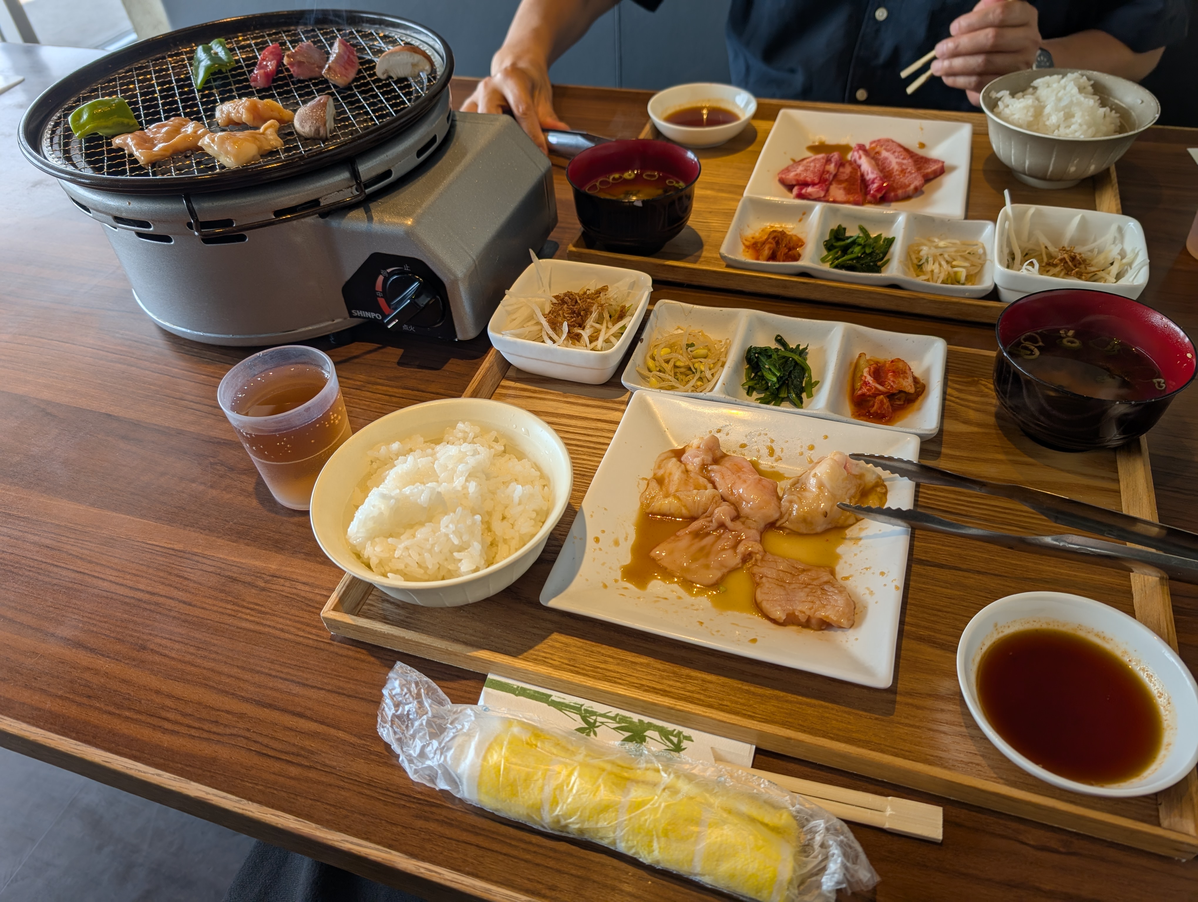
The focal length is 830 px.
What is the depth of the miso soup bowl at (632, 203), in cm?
72.8
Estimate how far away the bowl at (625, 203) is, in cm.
72.8
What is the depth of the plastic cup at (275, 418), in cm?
55.7
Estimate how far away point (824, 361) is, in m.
0.581
